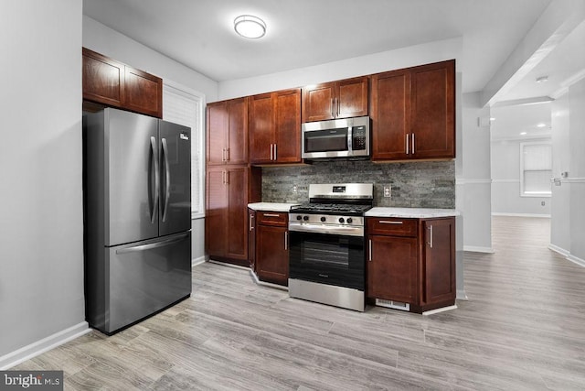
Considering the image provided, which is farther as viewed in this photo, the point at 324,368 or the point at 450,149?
the point at 450,149

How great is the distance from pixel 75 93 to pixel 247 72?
96.0 inches

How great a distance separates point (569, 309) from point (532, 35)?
283 centimetres

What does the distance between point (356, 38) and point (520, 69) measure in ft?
6.75

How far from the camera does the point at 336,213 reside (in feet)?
9.39

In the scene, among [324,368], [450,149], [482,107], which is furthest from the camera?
[482,107]

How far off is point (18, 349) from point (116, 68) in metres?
2.44

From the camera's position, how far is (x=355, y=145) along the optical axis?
10.5 feet

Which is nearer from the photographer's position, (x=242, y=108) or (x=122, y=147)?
(x=122, y=147)

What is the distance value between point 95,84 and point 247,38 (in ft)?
5.40

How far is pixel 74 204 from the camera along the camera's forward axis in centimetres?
223

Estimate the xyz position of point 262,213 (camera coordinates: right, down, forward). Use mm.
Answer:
(-365, 225, 3402)

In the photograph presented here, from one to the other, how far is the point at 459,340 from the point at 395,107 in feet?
7.49

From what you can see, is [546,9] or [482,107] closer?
[546,9]

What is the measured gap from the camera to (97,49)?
2930mm

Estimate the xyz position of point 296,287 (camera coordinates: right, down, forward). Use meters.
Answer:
(0.05, 1.01, 3.06)

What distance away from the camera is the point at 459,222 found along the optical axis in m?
3.09

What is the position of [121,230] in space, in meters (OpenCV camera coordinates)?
(-1.42, 0.29, 2.29)

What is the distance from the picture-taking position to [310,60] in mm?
3766

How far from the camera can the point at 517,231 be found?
7.08 m

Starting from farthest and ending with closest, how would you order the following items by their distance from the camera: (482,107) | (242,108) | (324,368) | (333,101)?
1. (482,107)
2. (242,108)
3. (333,101)
4. (324,368)

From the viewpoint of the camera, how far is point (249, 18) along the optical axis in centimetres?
280

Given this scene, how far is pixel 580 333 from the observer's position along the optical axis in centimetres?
226
